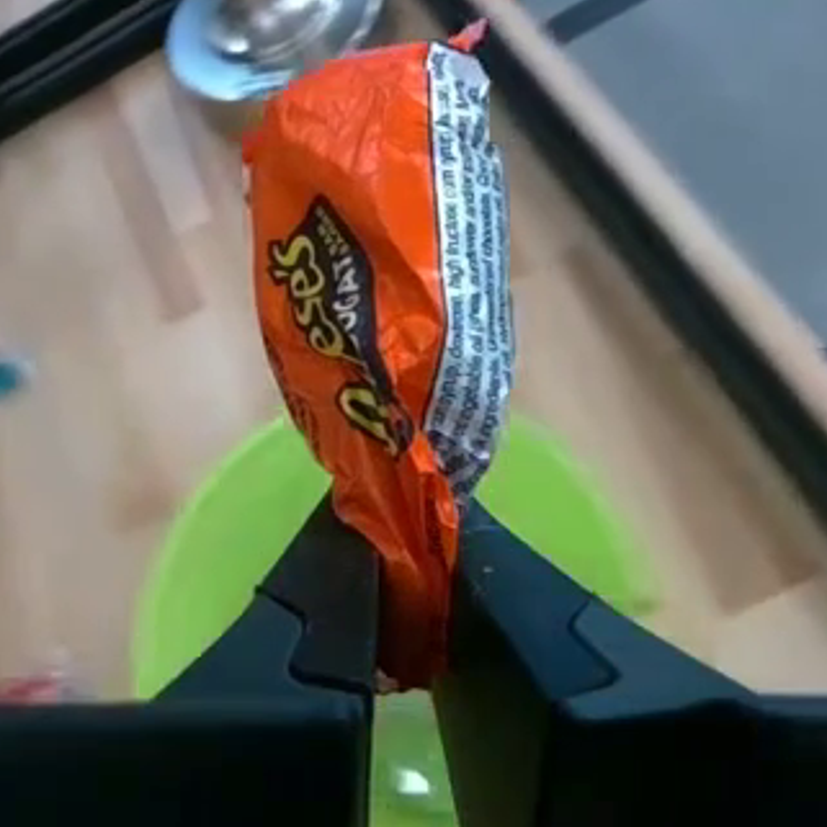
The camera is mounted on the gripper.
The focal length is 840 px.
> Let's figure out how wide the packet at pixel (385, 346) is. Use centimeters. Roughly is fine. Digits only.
3
